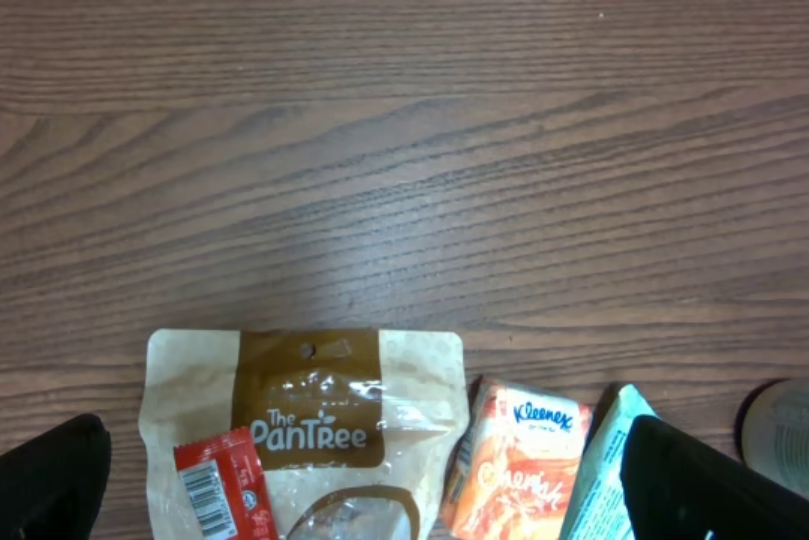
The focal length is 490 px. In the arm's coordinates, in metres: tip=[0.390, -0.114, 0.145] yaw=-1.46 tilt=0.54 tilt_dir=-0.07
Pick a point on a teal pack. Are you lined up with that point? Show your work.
Teal pack: pixel (610, 473)
Where the gripper would land: (328, 364)
Error right in the image ≈ 0.048 m
Error up in the image ≈ -0.005 m
Image right, in the arm's axes = (cos(yaw), sin(yaw)) = (cos(-1.46), sin(-1.46)) = (0.111, -0.994)
Image up, in the arm's axes = (-sin(yaw), cos(yaw)) = (0.994, 0.111)
Move = error right × image right + error up × image up = 0.048 × (0.111, -0.994) + (-0.005) × (0.994, 0.111) = (0.000, -0.048) m
Target = tip + move = (0.390, -0.114) + (0.000, -0.048) = (0.390, -0.162) m
Length of the move = √(0.000² + (-0.048)²) = 0.048 m
Lined up (within 0.02 m)? 0.048 ≥ 0.02, so no
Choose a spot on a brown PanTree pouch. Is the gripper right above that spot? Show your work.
Brown PanTree pouch: pixel (306, 405)
Where the gripper would land: (328, 364)
Error right in the image ≈ -0.010 m
Error up in the image ≈ -0.019 m
Image right, in the arm's axes = (cos(yaw), sin(yaw)) = (cos(-1.46), sin(-1.46)) = (0.111, -0.994)
Image up, in the arm's axes = (-sin(yaw), cos(yaw)) = (0.994, 0.111)
Move = error right × image right + error up × image up = -0.010 × (0.111, -0.994) + (-0.019) × (0.994, 0.111) = (-0.020, 0.008) m
Target = tip + move = (0.390, -0.114) + (-0.020, 0.008) = (0.370, -0.106) m
Length of the move = √((-0.020)² + 0.008²) = 0.022 m
Lined up (within 0.02 m)? 0.022 ≥ 0.02, so no
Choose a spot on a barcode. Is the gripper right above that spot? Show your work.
Barcode: pixel (210, 503)
Where the gripper would land: (328, 364)
Error right in the image ≈ -0.050 m
Error up in the image ≈ -0.056 m
Image right, in the arm's axes = (cos(yaw), sin(yaw)) = (cos(-1.46), sin(-1.46)) = (0.111, -0.994)
Image up, in the arm's axes = (-sin(yaw), cos(yaw)) = (0.994, 0.111)
Move = error right × image right + error up × image up = -0.050 × (0.111, -0.994) + (-0.056) × (0.994, 0.111) = (-0.061, 0.043) m
Target = tip + move = (0.390, -0.114) + (-0.061, 0.043) = (0.329, -0.071) m
Length of the move = √((-0.061)² + 0.043²) = 0.075 m
Lined up (within 0.02 m)? 0.075 ≥ 0.02, so no
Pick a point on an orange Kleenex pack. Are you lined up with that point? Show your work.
Orange Kleenex pack: pixel (516, 465)
Where the gripper would land: (328, 364)
Error right in the image ≈ 0.087 m
Error up in the image ≈ -0.045 m
Image right, in the arm's axes = (cos(yaw), sin(yaw)) = (cos(-1.46), sin(-1.46)) = (0.111, -0.994)
Image up, in the arm's axes = (-sin(yaw), cos(yaw)) = (0.994, 0.111)
Move = error right × image right + error up × image up = 0.087 × (0.111, -0.994) + (-0.045) × (0.994, 0.111) = (-0.035, -0.091) m
Target = tip + move = (0.390, -0.114) + (-0.035, -0.091) = (0.355, -0.205) m
Length of the move = √((-0.035)² + (-0.091)²) = 0.097 m
Lined up (within 0.02 m)? 0.097 ≥ 0.02, so no
